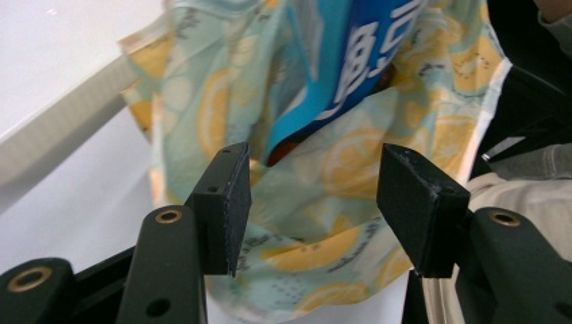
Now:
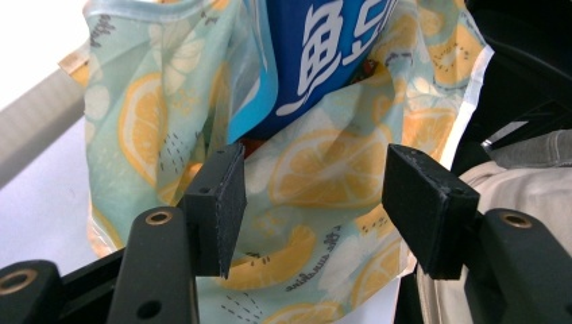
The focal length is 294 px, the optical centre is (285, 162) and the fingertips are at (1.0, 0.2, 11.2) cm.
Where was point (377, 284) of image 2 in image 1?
[399, 270]
